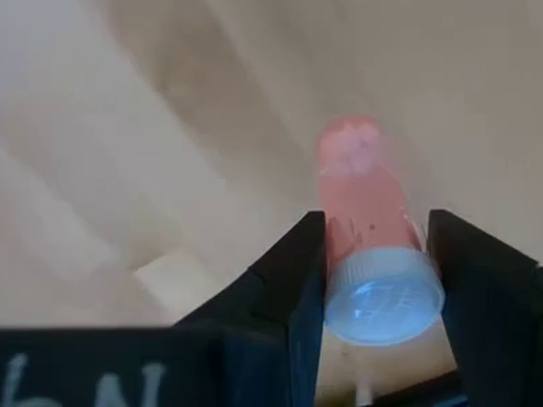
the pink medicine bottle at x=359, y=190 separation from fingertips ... 1 centimeter.
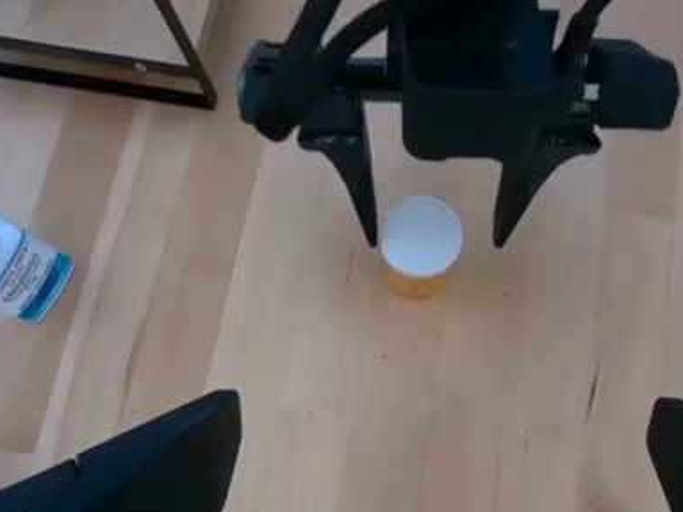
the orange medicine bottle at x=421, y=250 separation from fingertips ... 21 centimeters.
